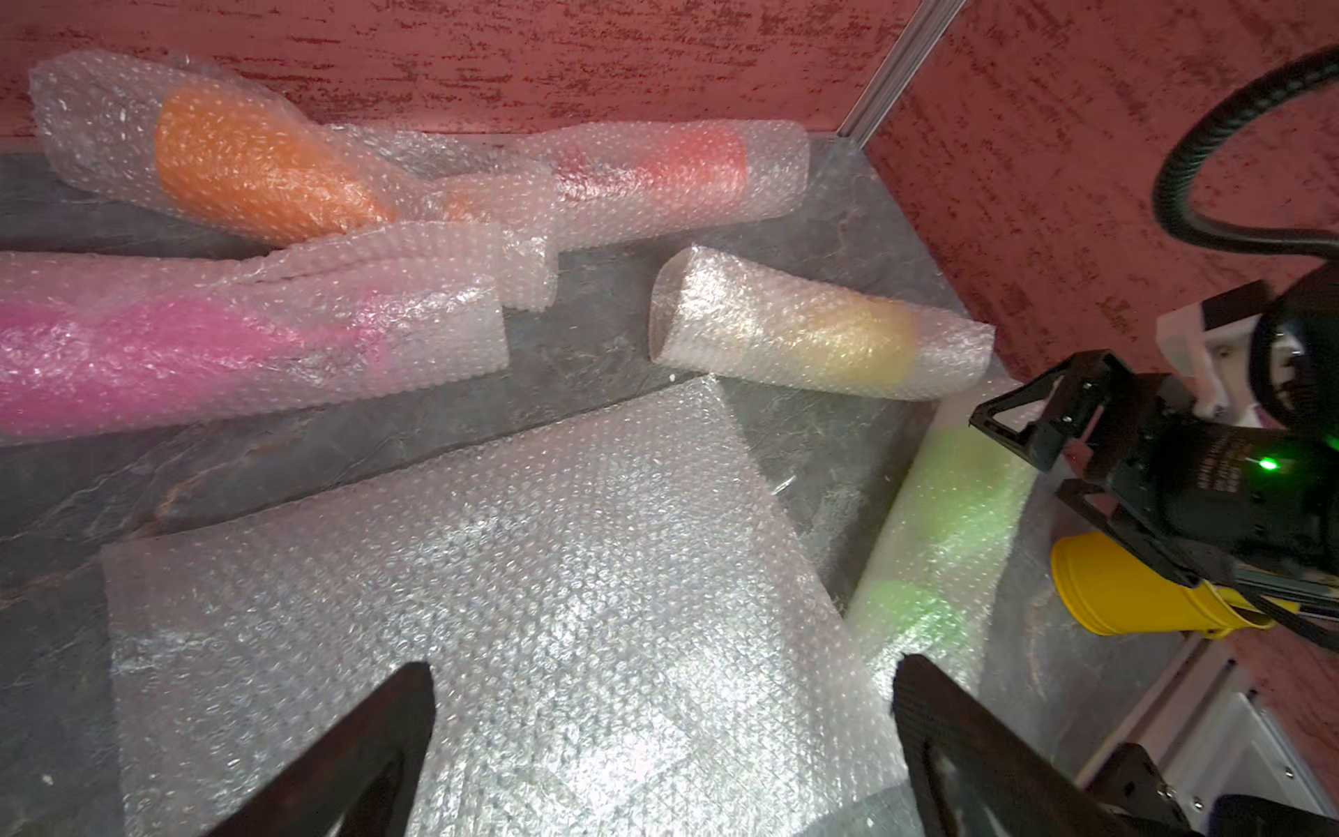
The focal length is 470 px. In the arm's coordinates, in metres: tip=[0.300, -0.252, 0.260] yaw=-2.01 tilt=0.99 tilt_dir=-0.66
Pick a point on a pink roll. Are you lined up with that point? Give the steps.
Pink roll: at (182, 348)
Going straight down, the gripper lands at: (544, 681)
Offset right in the picture ≈ -0.212 m
Offset up in the picture ≈ 0.146 m
Picture right, in the arm's axes = (cos(yaw), sin(yaw)) = (cos(-2.01), sin(-2.01)) = (-0.425, -0.905)
Picture up, in the arm's axes = (-sin(yaw), cos(yaw)) = (0.905, -0.425)
Move = offset right × picture right + offset up × picture up = -0.212 × (-0.425, -0.905) + 0.146 × (0.905, -0.425) = (0.222, 0.130) m
Goal = tip + move = (0.300, -0.252) + (0.222, 0.130) = (0.522, -0.122) m
Distance to move = √(0.222² + 0.130²) = 0.257 m
Lined up (within 0.02 m)? 0.257 ≥ 0.02, so no
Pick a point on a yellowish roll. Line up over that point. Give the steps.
Yellowish roll: at (818, 333)
Going straight down, the gripper lands at: (544, 681)
Offset right in the picture ≈ 0.196 m
Offset up in the picture ≈ 0.248 m
Picture right, in the arm's axes = (cos(yaw), sin(yaw)) = (cos(-2.01), sin(-2.01)) = (-0.425, -0.905)
Picture up, in the arm's axes = (-sin(yaw), cos(yaw)) = (0.905, -0.425)
Move = offset right × picture right + offset up × picture up = 0.196 × (-0.425, -0.905) + 0.248 × (0.905, -0.425) = (0.141, -0.283) m
Goal = tip + move = (0.300, -0.252) + (0.141, -0.283) = (0.441, -0.535) m
Distance to move = √(0.141² + (-0.283)²) = 0.316 m
Already lined up (within 0.02 m)? 0.316 ≥ 0.02, so no
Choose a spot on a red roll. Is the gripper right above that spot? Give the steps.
Red roll: at (652, 174)
Going straight down, the gripper lands at: (544, 681)
Offset right in the picture ≈ 0.044 m
Offset up in the picture ≈ 0.371 m
Picture right, in the arm's axes = (cos(yaw), sin(yaw)) = (cos(-2.01), sin(-2.01)) = (-0.425, -0.905)
Picture up, in the arm's axes = (-sin(yaw), cos(yaw)) = (0.905, -0.425)
Move = offset right × picture right + offset up × picture up = 0.044 × (-0.425, -0.905) + 0.371 × (0.905, -0.425) = (0.317, -0.197) m
Goal = tip + move = (0.300, -0.252) + (0.317, -0.197) = (0.617, -0.449) m
Distance to move = √(0.317² + (-0.197)²) = 0.373 m
Lined up (within 0.02 m)? 0.373 ≥ 0.02, so no
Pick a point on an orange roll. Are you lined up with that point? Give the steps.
Orange roll: at (252, 174)
Going straight down, the gripper lands at: (544, 681)
Offset right in the picture ≈ -0.222 m
Offset up in the picture ≈ 0.268 m
Picture right, in the arm's axes = (cos(yaw), sin(yaw)) = (cos(-2.01), sin(-2.01)) = (-0.425, -0.905)
Picture up, in the arm's axes = (-sin(yaw), cos(yaw)) = (0.905, -0.425)
Move = offset right × picture right + offset up × picture up = -0.222 × (-0.425, -0.905) + 0.268 × (0.905, -0.425) = (0.337, 0.087) m
Goal = tip + move = (0.300, -0.252) + (0.337, 0.087) = (0.637, -0.165) m
Distance to move = √(0.337² + 0.087²) = 0.348 m
Lined up (within 0.02 m)? 0.348 ≥ 0.02, so no
